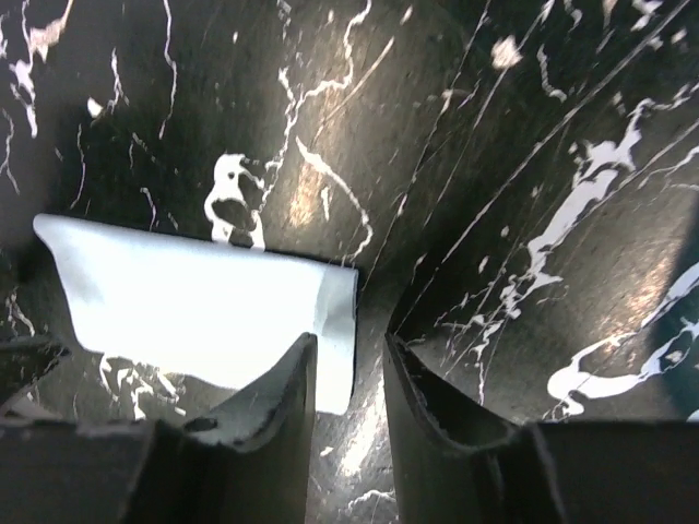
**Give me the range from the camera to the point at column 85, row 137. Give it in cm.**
Around 15.5 cm.

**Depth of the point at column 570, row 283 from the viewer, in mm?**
It's roughly 122 mm from the lens.

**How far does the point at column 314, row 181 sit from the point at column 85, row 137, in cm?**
Looks like 9.1 cm.

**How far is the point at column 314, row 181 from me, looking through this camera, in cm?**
Close to 13.4 cm.

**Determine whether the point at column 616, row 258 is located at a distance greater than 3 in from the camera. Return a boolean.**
True

